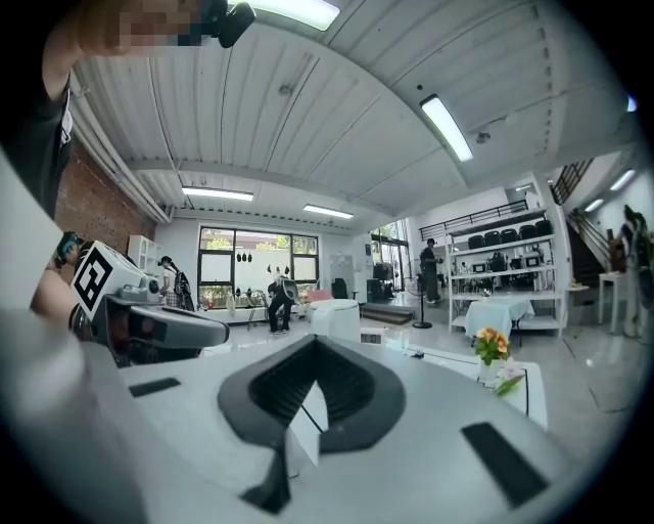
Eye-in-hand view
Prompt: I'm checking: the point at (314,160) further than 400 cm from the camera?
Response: No.

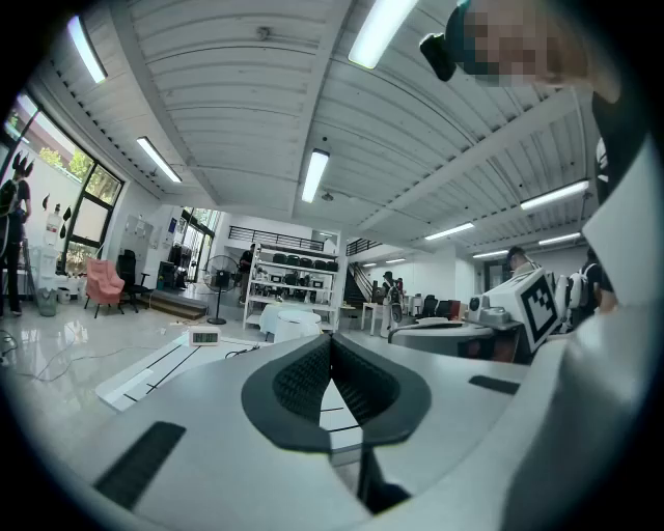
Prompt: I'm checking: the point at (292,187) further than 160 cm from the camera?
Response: Yes.

